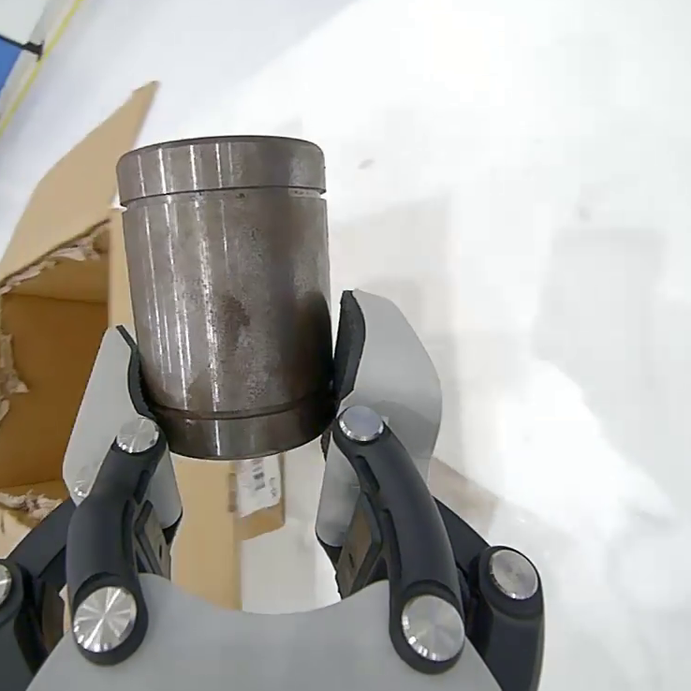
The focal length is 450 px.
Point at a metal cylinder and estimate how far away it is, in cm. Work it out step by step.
Pixel: (222, 275)
Opposite edges: (218, 137), (247, 458)
Size in the image = √((247 − 218)² + (458 − 137)²) = 322 px
Physical size ≈ 7.1 cm
Distance = focal length × physical size / size in the image = 450 × 7.1 / 322 = 9.9 cm
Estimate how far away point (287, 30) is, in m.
1.453
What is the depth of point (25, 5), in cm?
298.3
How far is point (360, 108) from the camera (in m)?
0.364
